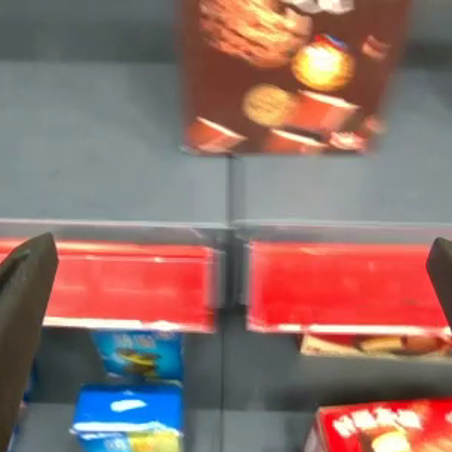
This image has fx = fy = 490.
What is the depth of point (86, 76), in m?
0.29
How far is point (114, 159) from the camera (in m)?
0.24
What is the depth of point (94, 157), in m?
0.25
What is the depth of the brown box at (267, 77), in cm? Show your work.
True size ~ 9.2 cm
Opposite edges: (183, 77), (390, 77)
Apparent size = 390 - 183 = 207 px
Distance = focal length * true size / apparent size = 490 * 9.2 / 207 = 21.8 cm
